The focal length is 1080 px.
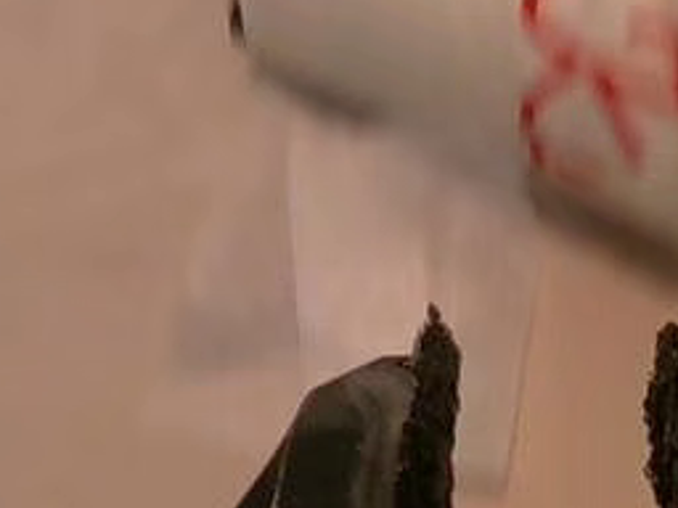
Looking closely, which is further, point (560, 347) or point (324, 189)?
point (324, 189)

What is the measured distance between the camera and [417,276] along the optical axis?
11.00 inches

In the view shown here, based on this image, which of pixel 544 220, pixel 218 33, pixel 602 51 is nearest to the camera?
pixel 602 51

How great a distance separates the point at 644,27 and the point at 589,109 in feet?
0.072

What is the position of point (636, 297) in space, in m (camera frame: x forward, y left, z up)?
(0.262, -0.074, -0.011)

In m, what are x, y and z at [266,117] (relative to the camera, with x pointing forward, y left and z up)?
(0.334, 0.021, 0.041)

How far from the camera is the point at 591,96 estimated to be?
23.7cm

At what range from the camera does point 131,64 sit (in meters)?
0.364

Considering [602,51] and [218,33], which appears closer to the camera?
[602,51]

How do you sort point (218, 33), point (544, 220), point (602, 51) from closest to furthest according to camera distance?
point (602, 51) → point (544, 220) → point (218, 33)

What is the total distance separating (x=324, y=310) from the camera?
0.284 meters

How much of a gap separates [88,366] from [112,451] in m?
0.027

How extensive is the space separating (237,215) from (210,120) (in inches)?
1.63

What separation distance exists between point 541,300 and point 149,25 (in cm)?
17.9

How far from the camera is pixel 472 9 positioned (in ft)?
0.835

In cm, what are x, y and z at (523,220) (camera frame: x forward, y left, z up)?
(27.9, -4.9, 0.8)

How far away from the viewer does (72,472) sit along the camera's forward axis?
0.283 m

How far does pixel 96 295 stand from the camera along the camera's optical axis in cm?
31.2

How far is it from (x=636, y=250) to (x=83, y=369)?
0.496 ft

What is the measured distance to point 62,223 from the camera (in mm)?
330

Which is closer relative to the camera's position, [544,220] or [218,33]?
[544,220]

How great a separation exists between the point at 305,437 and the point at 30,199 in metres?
0.274

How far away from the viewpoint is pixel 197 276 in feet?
1.002
